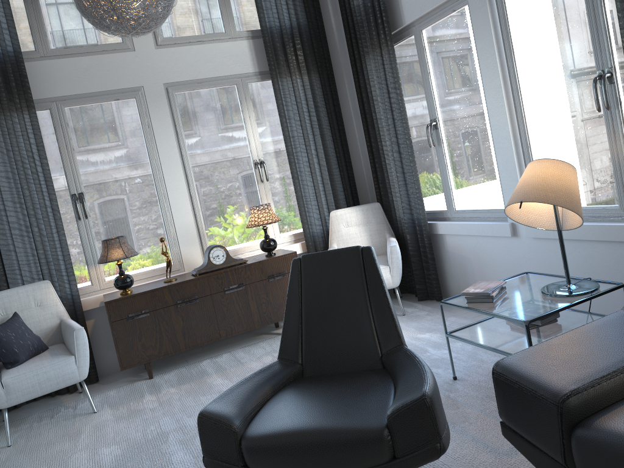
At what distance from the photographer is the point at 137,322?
3660mm

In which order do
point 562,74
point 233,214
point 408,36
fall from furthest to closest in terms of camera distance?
point 233,214, point 408,36, point 562,74

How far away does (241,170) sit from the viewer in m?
4.48

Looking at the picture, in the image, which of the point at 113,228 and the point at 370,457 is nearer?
the point at 370,457

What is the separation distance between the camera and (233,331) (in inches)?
154

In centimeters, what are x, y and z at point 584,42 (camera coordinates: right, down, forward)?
(138, -86, 273)

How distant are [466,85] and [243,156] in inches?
73.6

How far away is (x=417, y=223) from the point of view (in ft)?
13.7

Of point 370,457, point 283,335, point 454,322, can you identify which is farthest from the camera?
point 454,322

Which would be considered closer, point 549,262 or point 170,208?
point 549,262

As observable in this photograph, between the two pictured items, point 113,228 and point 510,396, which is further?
point 113,228

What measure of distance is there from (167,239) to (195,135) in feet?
2.83

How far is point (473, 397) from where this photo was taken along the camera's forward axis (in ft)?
8.19

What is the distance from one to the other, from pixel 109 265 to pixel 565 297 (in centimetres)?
315

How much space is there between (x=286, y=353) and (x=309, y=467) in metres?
0.61

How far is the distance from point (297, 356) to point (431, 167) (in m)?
2.31

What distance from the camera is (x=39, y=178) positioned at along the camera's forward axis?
3.79 m

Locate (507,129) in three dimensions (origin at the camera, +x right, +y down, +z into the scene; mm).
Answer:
(1178, -500, 3256)

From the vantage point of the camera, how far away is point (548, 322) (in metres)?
2.54

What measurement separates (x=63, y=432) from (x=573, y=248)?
307cm

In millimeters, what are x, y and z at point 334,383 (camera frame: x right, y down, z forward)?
(85, 657, 2073)

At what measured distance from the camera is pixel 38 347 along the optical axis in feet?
11.1

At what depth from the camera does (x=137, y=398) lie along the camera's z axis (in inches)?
134
